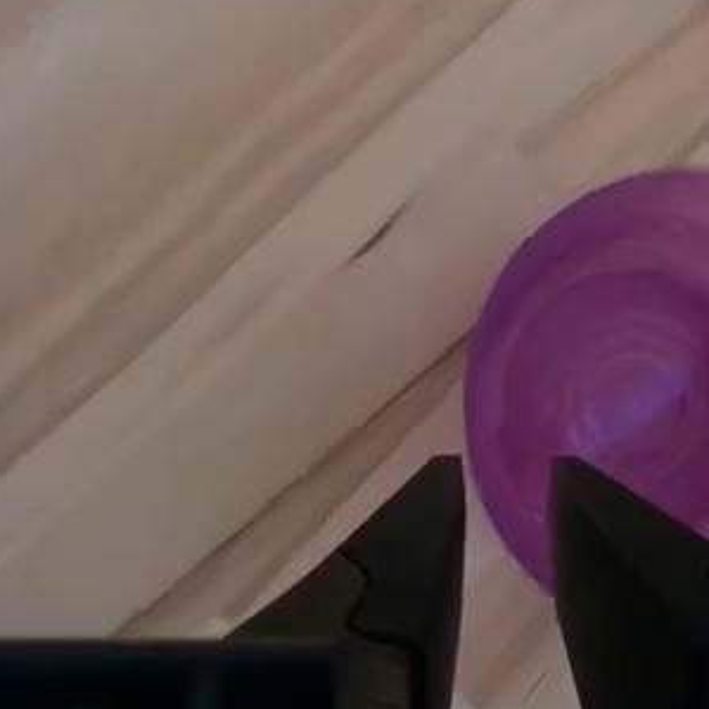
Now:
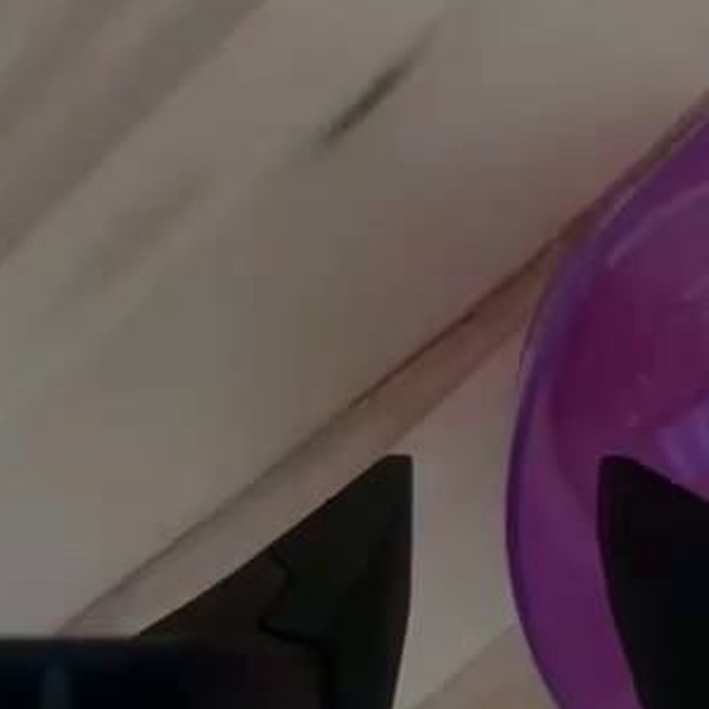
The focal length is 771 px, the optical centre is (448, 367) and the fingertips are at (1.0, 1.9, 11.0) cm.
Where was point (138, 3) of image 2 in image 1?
[253, 187]
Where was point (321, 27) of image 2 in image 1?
[350, 199]
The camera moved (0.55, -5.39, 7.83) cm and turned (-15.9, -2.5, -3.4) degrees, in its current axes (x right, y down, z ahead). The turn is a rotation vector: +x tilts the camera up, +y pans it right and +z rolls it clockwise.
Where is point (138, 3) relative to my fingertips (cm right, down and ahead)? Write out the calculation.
Match in image 1: (253, 187)
Lens distortion: small
Corrected for the turn = (253, 187) rotated by (15.9, 2.5, 3.4) degrees = (287, -70)
Parallax in x = 287 − 138 = 149 px
Pixels from centre = 287 − 448 = -161 px
Depth = (focal length × move right − pixels from centre × move ahead) ÷ parallax = (771 × 0.55 − (-161) × 7.83) ÷ 149 = (424.05 − (-1260.63)) ÷ 149 = 1684.68 ÷ 149 = 11.3 cm
Right of the camera = (x − centre x) × depth ÷ focal length = (138 − 448) × 11.3 ÷ 771 = -4.5 cm
Down from the camera = (y − centre y) × depth ÷ focal length = (3 − 367) × 11.3 ÷ 771 = -5.3 cm
Offset = (right, down, depth) − fingertips = (-4.5, -5.3, 11.3) − (1.0, 1.9, 11.0) = (-5.5, -7.2, 0.3) cm
Would closing now pinch that exact spot? no
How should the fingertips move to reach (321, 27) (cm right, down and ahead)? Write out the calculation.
Match in image 1: (350, 199)
Lens distortion: small
Corrected for the turn = (350, 199) rotated by (15.9, 2.5, 3.4) degrees = (393, -50)
Parallax in y = -50 − 27 = -77 px
Pixels from centre = -50 − 367 = -417 px
Depth = (focal length × move down − pixels from centre × move ahead) ÷ parallax = (771 × (-5.39) − (-417) × 7.83) ÷ (-77) = (-4155.69 − (-3265.11)) ÷ (-77) = -890.58 ÷ (-77) = 11.6 cm
Right of the camera = (x − centre x) × depth ÷ focal length = (321 − 448) × 11.6 ÷ 771 = -1.9 cm
Down from the camera = (y − centre y) × depth ÷ focal length = (27 − 367) × 11.6 ÷ 771 = -5.1 cm
Offset = (right, down, depth) − fingertips = (-1.9, -5.1, 11.6) − (1.0, 1.9, 11.0) = (-2.9, -7.0, 0.6) cm
Would closing now pinch that exact spot? no
